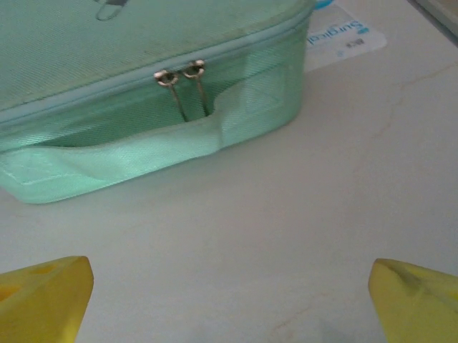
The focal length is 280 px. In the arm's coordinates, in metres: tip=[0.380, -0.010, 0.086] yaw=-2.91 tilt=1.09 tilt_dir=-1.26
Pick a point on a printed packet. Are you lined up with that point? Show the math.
Printed packet: pixel (343, 34)
Where the gripper would land if it went straight down: (248, 310)
Error right in the image: about 0.105 m
Error up in the image: about 0.253 m
Image right, in the arm's axes = (cos(yaw), sin(yaw)) = (cos(-2.91), sin(-2.91)) = (-0.973, -0.230)
Image up, in the arm's axes = (-sin(yaw), cos(yaw)) = (0.230, -0.973)
Move = error right * image right + error up * image up = 0.105 * (-0.973, -0.230) + 0.253 * (0.230, -0.973) = (-0.044, -0.270) m
Goal = tip + move = (0.380, -0.010) + (-0.044, -0.270) = (0.336, -0.280) m
Distance to move = sqrt((-0.044)^2 + (-0.270)^2) = 0.274 m
Lined up (within 0.02 m)? 0.274 >= 0.02, so no
